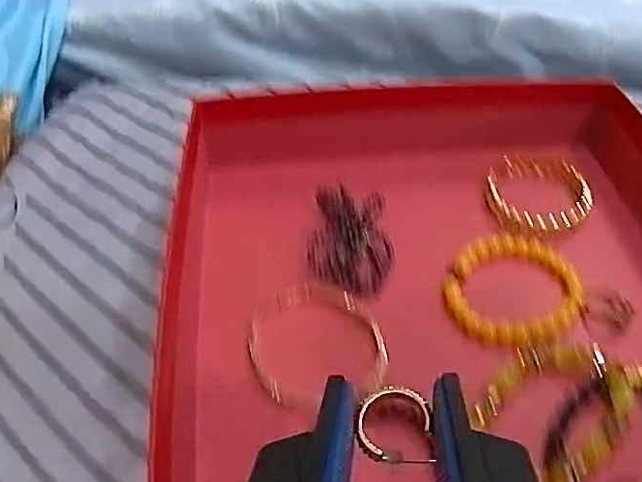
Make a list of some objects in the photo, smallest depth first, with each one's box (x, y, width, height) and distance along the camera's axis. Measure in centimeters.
- gold bracelet: [469, 344, 138, 87]; 24.0 cm
- gold bracelet: [442, 234, 143, 114]; 25.4 cm
- gold bracelet: [247, 283, 141, 128]; 26.5 cm
- gold bracelet: [486, 156, 107, 79]; 30.1 cm

